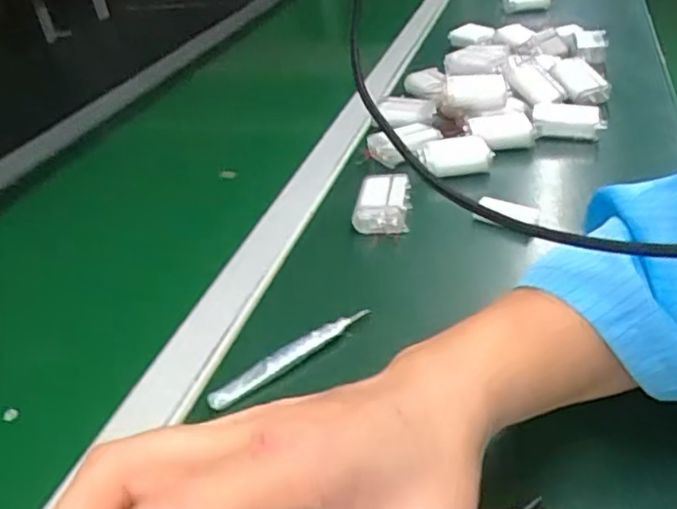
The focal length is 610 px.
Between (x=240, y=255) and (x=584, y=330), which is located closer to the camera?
(x=584, y=330)

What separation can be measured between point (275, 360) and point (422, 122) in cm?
33.7

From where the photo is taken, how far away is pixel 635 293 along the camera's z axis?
0.255 m

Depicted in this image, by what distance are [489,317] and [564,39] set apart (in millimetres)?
611

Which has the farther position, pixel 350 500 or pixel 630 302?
pixel 630 302

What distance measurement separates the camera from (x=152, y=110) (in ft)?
3.392

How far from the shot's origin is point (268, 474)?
15.7 centimetres

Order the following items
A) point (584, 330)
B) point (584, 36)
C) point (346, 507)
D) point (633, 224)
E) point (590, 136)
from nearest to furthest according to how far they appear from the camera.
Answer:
1. point (346, 507)
2. point (584, 330)
3. point (633, 224)
4. point (590, 136)
5. point (584, 36)

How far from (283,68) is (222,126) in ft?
0.848

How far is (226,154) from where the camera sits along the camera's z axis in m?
1.225

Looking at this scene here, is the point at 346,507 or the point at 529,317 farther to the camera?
the point at 529,317

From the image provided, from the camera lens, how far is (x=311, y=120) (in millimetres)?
1142

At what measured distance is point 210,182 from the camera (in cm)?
131.6

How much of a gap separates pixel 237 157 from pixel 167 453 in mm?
1126

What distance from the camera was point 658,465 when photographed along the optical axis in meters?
0.280

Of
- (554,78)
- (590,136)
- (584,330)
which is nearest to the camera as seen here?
(584,330)

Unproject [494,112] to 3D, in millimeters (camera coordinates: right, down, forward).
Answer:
(153, -139, 600)

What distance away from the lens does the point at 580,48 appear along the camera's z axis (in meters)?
0.738

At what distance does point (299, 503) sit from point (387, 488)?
2.6 cm

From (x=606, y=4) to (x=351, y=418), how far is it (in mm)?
1041

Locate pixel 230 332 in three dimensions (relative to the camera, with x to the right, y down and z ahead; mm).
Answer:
(-70, 51, 395)

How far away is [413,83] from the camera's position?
26.35 inches

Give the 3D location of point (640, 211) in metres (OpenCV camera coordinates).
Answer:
(0.140, -0.020, 0.284)
